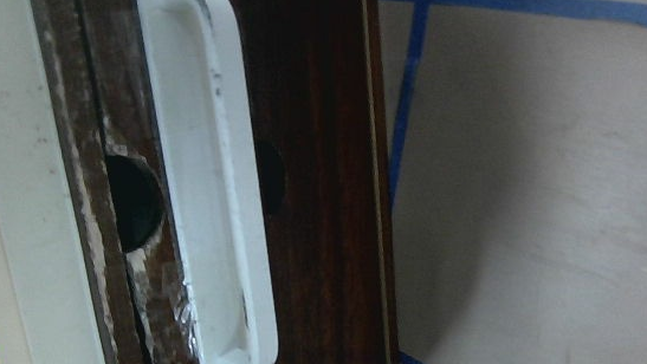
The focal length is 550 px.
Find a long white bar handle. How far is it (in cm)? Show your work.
Pixel: (189, 32)
Opposite edges: (171, 194), (257, 179)
Size in the image = √((257 - 171)² + (194 - 179)²) = 87 px
Actual size ≈ 3.7 cm
Depth = focal length × actual size / size in the image = 550 × 3.7 / 87 = 23.4 cm
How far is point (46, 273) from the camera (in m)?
0.205
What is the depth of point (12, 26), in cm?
18.7
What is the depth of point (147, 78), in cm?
21.8
